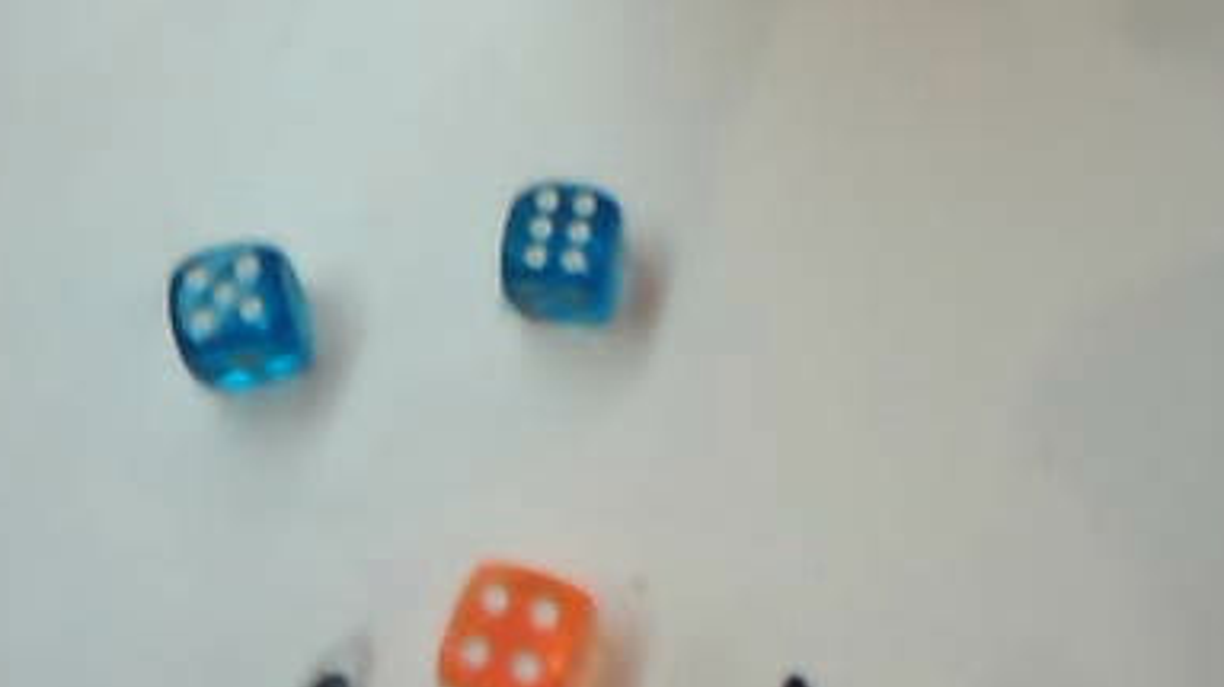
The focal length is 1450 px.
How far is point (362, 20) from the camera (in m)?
0.179
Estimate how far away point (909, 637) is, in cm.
14.2
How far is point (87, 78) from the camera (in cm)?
17.6
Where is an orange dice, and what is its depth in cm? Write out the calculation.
Pixel: (516, 647)
Edge pixels: (452, 620), (586, 664)
Size in the image = √((586 - 452)² + (664 - 620)²) = 141 px
Real size ≈ 1.3 cm
Depth = focal length · real size / size in the image = 1450 · 1.3 / 141 = 13.4 cm
